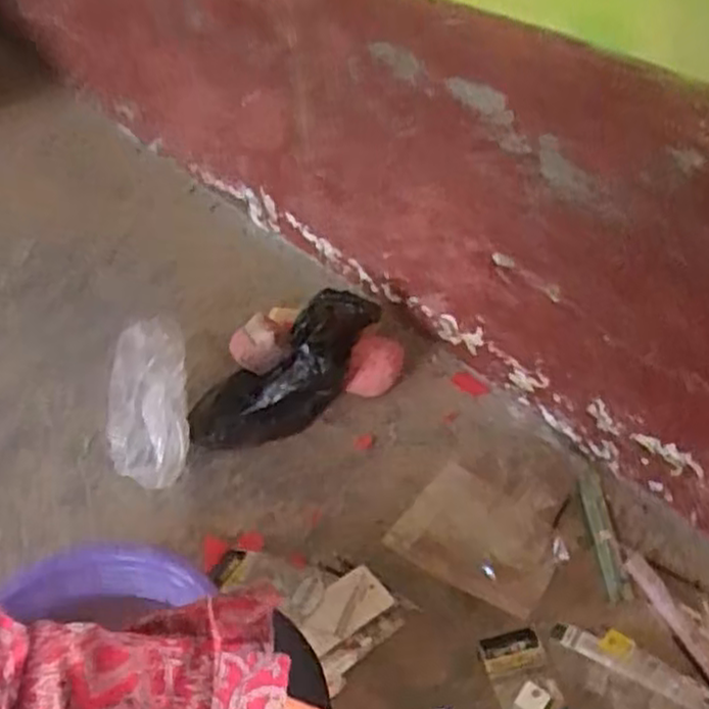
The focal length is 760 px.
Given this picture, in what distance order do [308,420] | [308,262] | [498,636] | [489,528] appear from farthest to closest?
1. [308,262]
2. [308,420]
3. [489,528]
4. [498,636]

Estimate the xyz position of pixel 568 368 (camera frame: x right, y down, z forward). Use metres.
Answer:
(0.275, 0.018, 0.969)

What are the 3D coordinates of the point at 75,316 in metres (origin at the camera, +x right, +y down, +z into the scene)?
(-0.430, -0.059, 1.181)

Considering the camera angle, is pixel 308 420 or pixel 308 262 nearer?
pixel 308 420

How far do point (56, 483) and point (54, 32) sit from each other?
87.4 cm

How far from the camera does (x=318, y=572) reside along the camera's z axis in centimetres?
87.2

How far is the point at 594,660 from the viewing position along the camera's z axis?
0.782 m

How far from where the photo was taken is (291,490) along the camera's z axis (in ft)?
3.156

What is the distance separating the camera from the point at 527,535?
2.984 ft

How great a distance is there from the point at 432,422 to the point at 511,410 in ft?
0.379

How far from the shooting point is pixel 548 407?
1032 mm

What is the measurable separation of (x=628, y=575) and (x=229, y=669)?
2.305 feet

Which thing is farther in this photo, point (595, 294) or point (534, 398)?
point (534, 398)

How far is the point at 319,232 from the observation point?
49.16 inches

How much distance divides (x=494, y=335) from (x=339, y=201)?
32.9cm

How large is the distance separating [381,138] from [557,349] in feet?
1.232

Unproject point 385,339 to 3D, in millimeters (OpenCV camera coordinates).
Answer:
(44, -21, 1065)

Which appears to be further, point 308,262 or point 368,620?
point 308,262

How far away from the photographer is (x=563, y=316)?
0.922m

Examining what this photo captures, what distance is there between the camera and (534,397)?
3.422ft

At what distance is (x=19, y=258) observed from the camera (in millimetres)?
1419

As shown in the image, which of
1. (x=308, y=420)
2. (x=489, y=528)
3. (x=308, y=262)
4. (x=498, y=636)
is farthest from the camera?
(x=308, y=262)

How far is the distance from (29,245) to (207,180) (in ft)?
1.146
